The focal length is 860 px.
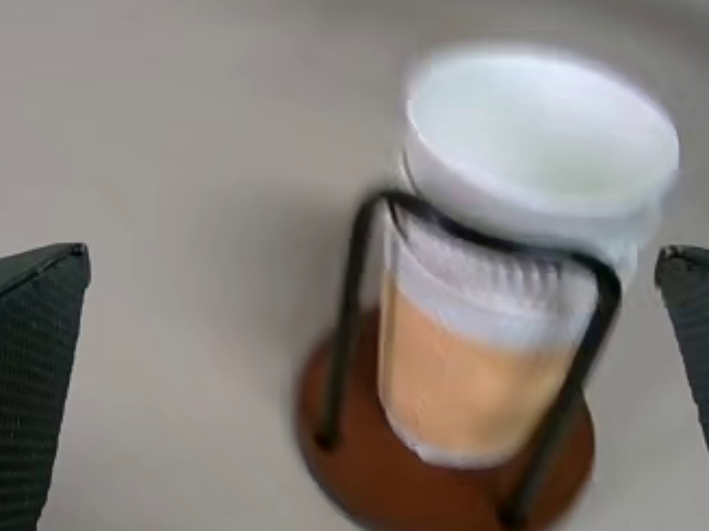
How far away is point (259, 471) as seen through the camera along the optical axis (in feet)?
0.99

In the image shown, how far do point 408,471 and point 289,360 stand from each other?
67 mm

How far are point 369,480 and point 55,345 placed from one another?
20.8cm

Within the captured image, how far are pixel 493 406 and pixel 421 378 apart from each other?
0.02m

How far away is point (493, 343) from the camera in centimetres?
23.8

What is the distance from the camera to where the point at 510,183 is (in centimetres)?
21.0

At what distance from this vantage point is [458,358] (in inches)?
9.75

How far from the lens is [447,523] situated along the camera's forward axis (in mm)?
280

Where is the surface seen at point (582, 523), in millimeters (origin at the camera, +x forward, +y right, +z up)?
(299, 76, -86)

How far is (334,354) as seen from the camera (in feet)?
0.89

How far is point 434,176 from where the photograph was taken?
217mm

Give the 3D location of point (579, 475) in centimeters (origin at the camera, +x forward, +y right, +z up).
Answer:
(29.9, 7.5, -7.1)

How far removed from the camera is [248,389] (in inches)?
12.66

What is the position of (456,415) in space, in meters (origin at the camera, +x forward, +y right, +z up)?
(0.269, 0.031, -0.046)

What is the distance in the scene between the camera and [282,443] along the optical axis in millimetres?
309
